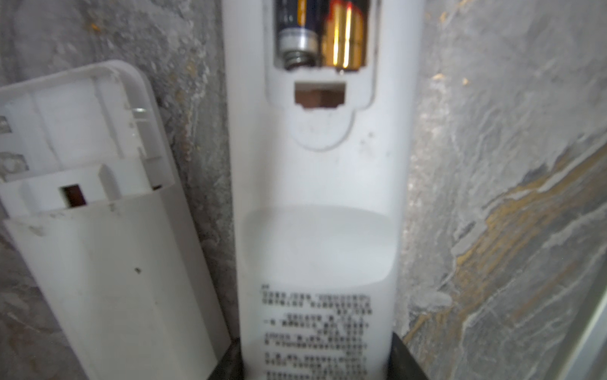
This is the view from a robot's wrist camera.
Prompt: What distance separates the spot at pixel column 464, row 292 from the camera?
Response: 3.7 inches

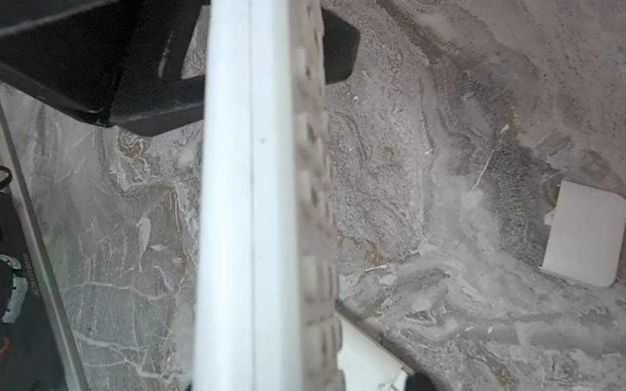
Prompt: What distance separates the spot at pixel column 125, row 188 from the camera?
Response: 16.2 inches

